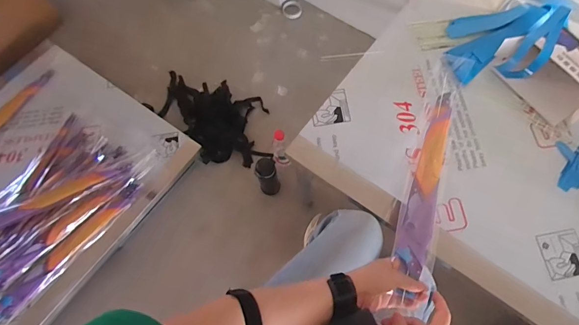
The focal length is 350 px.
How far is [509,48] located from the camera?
2.677ft

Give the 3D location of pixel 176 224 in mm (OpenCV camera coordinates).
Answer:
(-361, 202, 1155)

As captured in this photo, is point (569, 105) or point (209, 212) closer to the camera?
point (569, 105)

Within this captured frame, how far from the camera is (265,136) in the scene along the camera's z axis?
128.0cm

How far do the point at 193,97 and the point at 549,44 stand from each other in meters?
1.128

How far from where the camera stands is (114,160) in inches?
45.68

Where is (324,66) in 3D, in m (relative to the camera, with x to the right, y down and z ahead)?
(0.139, -0.374, 1.347)

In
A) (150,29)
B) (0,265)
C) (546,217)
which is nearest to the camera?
(546,217)

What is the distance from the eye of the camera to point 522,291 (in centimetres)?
67.4

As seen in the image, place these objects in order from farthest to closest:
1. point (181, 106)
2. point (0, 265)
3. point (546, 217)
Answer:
point (181, 106) → point (0, 265) → point (546, 217)

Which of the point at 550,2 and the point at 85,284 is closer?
the point at 550,2

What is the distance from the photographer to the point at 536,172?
728mm

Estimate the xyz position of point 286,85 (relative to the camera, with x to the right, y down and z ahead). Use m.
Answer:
(-0.009, -0.302, 1.370)

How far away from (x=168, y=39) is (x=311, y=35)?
58.9cm

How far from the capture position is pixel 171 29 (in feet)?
4.932

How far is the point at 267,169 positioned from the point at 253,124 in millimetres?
291

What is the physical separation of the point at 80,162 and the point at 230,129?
1.579ft

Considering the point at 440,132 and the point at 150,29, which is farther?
the point at 150,29

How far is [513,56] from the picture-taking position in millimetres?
819

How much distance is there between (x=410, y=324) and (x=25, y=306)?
105.5 centimetres

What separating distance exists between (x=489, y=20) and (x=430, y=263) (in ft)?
2.257

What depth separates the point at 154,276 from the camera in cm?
109.0

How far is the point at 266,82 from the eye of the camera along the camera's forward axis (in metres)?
1.395
